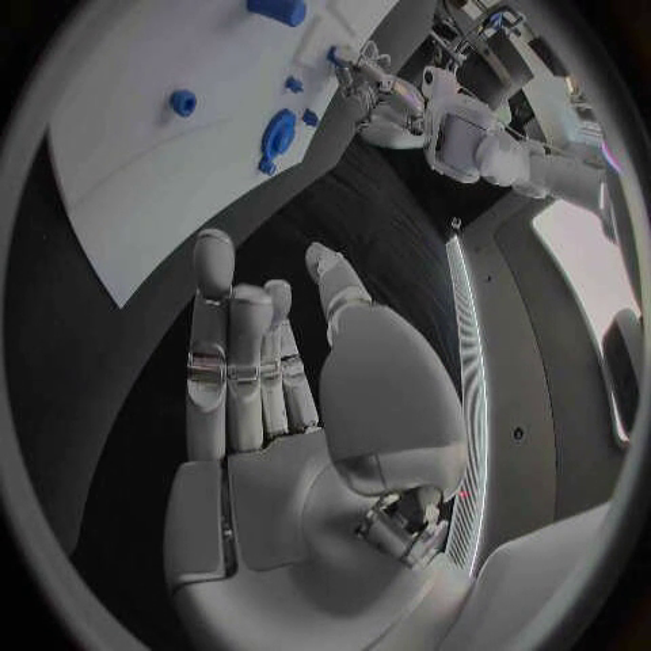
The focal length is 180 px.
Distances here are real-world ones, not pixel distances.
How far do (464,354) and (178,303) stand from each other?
179.3 centimetres

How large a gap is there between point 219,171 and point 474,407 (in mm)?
1638

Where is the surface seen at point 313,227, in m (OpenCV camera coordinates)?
(-0.032, -0.392, 0.860)

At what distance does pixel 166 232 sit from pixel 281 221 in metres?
0.695

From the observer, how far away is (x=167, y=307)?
0.692 feet

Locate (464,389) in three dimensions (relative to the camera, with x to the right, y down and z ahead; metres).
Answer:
(1.078, 0.388, 1.081)

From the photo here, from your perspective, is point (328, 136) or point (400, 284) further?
point (400, 284)

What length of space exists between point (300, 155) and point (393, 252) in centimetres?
107.9

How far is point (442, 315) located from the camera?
1.355 metres

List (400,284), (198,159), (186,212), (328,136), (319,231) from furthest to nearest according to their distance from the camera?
(400,284) > (319,231) > (328,136) > (186,212) > (198,159)

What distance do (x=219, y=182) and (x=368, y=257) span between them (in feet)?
3.142

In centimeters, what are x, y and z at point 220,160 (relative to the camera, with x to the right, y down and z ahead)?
(-10.3, -13.6, 14.2)

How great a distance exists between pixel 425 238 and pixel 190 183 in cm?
229.8

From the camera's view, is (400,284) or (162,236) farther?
(400,284)

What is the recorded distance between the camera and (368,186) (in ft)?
4.775

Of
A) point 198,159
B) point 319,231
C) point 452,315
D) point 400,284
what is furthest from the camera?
point 452,315

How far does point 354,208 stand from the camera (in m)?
1.150

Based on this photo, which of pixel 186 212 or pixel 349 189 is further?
pixel 349 189

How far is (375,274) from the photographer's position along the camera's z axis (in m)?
0.993

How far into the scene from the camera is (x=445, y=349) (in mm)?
1191

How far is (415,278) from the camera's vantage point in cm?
128.0

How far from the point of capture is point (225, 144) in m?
0.133

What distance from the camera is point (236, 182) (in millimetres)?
194
